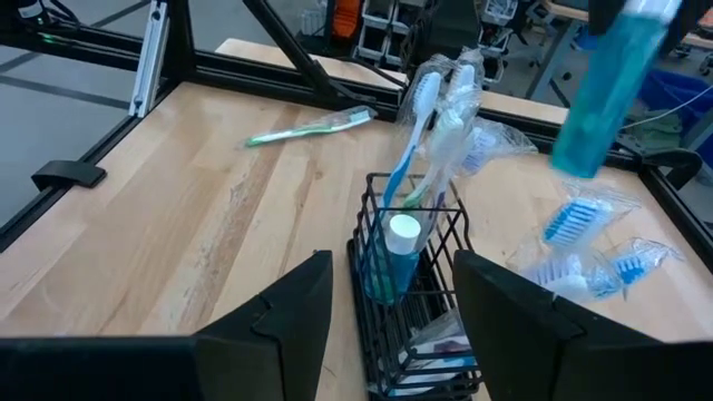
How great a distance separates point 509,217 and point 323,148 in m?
0.25

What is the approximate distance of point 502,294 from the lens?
0.07 meters

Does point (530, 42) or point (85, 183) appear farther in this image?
point (530, 42)

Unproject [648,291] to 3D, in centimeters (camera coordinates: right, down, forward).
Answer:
(31.9, 9.8, 38.9)

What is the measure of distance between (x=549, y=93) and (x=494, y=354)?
3.24 metres

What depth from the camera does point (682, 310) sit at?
0.38 meters

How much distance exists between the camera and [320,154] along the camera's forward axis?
0.47 meters

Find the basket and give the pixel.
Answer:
[413, 279]

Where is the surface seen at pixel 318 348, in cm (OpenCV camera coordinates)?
(-0.9, 3.4, 8.3)

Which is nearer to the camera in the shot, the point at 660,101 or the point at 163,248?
the point at 163,248

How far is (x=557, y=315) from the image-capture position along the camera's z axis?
0.06m

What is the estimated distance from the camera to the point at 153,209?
0.36m

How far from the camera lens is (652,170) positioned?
1.781 feet

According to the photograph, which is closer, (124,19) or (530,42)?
(124,19)

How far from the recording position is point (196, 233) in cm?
34.7

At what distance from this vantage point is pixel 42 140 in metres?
1.53

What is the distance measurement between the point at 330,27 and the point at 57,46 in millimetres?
2045

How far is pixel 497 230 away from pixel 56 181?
47.6cm
